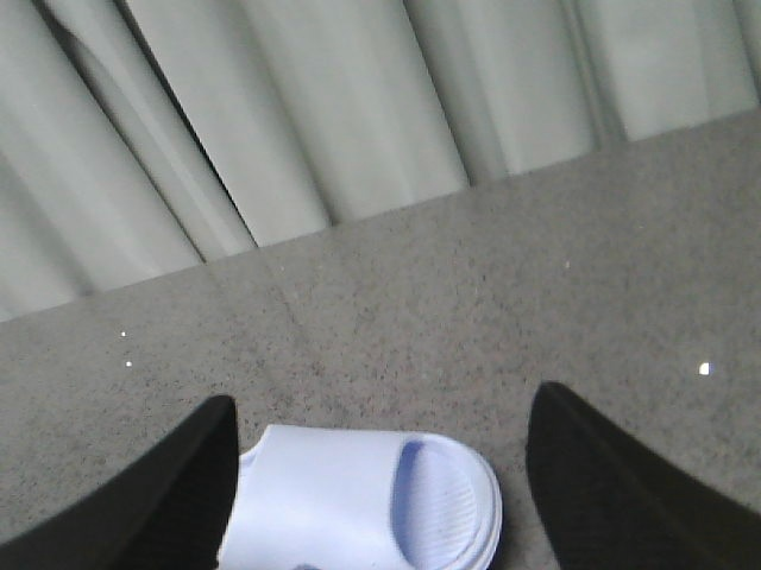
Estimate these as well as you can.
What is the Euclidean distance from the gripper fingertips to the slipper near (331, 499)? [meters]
0.188 m
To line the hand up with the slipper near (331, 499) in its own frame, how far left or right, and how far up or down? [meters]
left: 0.025 m and down: 0.133 m
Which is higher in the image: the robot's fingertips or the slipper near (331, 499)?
the robot's fingertips
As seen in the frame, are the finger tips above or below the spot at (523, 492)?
above
